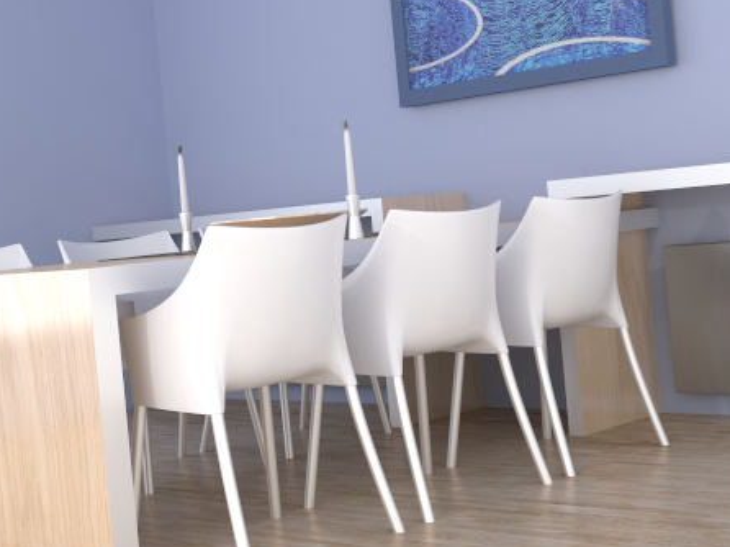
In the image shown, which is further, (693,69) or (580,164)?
(580,164)

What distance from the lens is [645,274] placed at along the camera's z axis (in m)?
5.02

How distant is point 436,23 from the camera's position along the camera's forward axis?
18.2ft

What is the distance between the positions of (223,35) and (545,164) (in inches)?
74.9

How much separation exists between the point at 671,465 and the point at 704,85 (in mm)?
1410

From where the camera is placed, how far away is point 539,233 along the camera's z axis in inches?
163

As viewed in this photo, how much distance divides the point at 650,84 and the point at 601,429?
1.20 meters

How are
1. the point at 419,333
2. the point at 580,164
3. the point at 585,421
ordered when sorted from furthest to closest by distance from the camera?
the point at 580,164 > the point at 585,421 > the point at 419,333

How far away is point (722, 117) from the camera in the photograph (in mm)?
4775

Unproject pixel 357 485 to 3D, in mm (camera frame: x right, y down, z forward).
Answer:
(-20, 617, 4260)

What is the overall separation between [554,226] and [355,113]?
2.00 m

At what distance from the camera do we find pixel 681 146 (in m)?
4.90

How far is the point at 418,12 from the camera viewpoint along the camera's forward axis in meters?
5.60

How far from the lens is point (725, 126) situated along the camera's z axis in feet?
15.6

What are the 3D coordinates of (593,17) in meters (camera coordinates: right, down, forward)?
(0.80, -0.90, 5.02)

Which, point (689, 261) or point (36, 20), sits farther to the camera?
point (36, 20)

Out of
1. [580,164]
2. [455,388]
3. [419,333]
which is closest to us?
[419,333]

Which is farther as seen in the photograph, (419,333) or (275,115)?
(275,115)

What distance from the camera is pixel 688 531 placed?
329 cm

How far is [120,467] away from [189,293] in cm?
43

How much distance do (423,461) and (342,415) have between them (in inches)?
59.3

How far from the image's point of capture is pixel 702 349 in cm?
482

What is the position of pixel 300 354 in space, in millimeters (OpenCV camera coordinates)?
(-153, 192, 3481)
